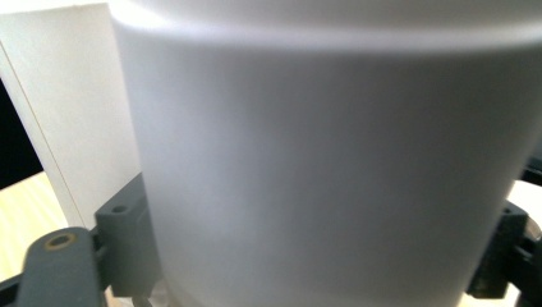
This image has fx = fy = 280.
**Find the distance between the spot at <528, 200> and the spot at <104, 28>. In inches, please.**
17.2 inches.

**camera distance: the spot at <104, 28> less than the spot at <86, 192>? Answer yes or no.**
Yes.

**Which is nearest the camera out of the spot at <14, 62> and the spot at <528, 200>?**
The spot at <14, 62>.

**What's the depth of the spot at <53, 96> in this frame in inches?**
3.8 inches.

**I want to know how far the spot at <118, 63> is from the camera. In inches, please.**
3.9 inches.

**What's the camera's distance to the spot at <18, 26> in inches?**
3.4 inches.

